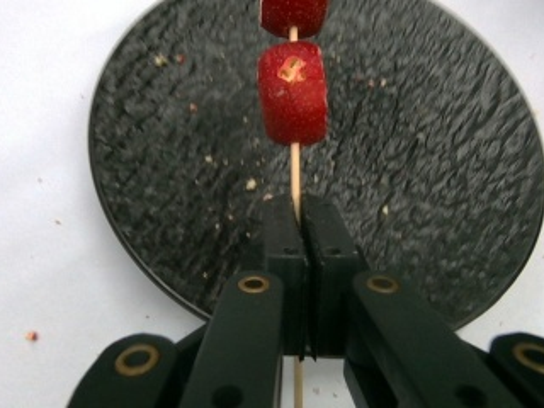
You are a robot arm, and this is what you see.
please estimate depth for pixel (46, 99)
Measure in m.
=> That's 0.183 m.
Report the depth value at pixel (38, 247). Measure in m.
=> Depth: 0.154 m.
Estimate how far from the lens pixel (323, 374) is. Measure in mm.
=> Looks like 145 mm.
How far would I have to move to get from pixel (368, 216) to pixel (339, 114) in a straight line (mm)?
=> That's roughly 56 mm.
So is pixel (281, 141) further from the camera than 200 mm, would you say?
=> No.
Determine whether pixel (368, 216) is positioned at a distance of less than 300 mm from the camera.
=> Yes.
